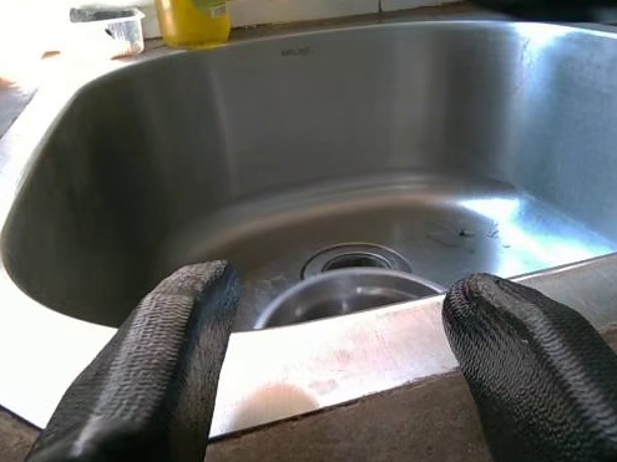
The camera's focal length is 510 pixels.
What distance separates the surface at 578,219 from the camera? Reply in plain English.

Seen from the camera, the surface at 578,219 lies at a depth of 47 cm.

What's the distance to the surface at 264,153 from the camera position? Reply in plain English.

The depth at the surface at 264,153 is 55 cm.

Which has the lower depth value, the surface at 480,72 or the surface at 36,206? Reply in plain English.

Weighing the surface at 480,72 against the surface at 36,206 for camera distance, the nearer is the surface at 36,206.

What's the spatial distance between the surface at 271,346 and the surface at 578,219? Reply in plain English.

The 3D distance between the surface at 271,346 and the surface at 578,219 comes to 44 cm.

